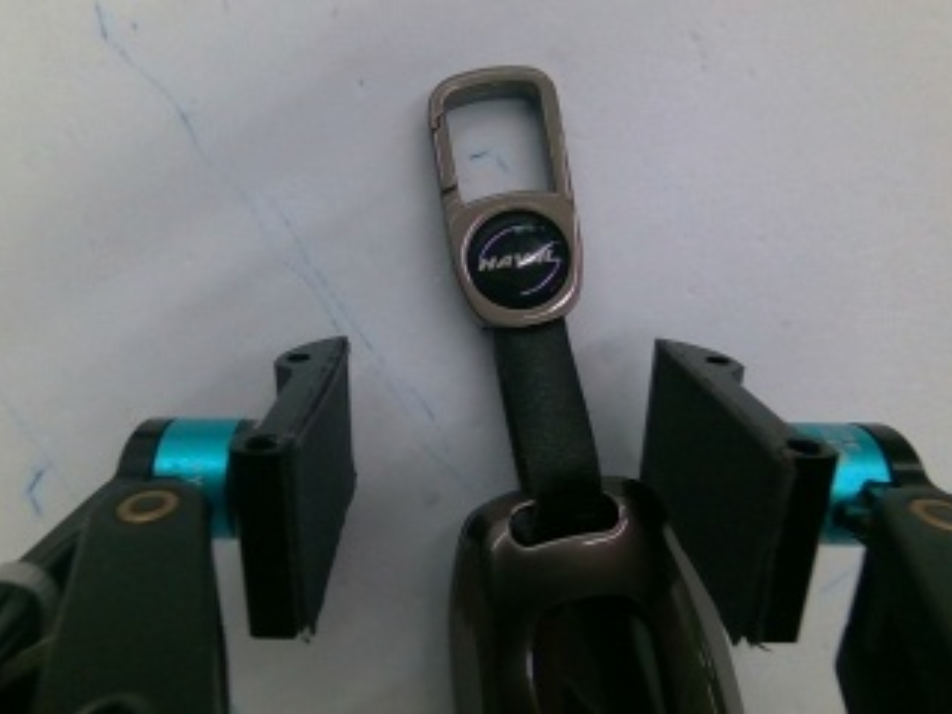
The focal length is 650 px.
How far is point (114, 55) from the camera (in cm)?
10.9
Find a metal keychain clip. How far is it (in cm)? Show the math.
Pixel: (513, 230)
Edge pixels: (487, 68), (527, 324)
Size in the image = √((527 − 487)² + (324 − 68)²) = 259 px
Actual size ≈ 4.1 cm
Depth = focal length × actual size / size in the image = 650 × 4.1 / 259 = 10.3 cm
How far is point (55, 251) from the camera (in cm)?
10.8
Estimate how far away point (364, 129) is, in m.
0.109
